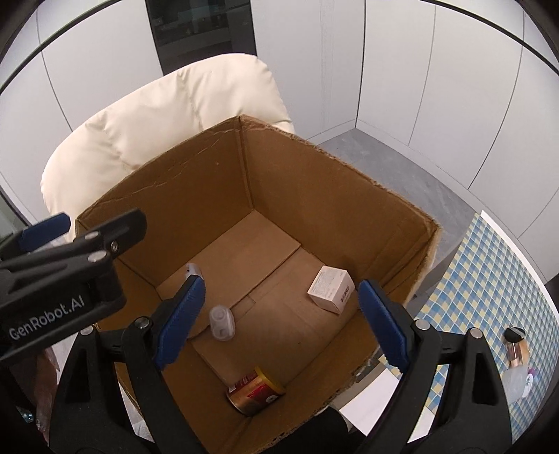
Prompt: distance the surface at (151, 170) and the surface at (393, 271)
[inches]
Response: Approx. 12.9 inches.

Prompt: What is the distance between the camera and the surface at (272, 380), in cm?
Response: Approx. 22.4 centimeters.

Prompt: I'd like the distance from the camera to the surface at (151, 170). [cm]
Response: Approx. 23.2 centimeters.

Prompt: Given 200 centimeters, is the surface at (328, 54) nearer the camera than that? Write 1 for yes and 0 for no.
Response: 1

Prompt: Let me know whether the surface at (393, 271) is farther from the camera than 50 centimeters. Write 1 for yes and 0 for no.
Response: 0

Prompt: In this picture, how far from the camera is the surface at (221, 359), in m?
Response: Approx. 0.271 meters.

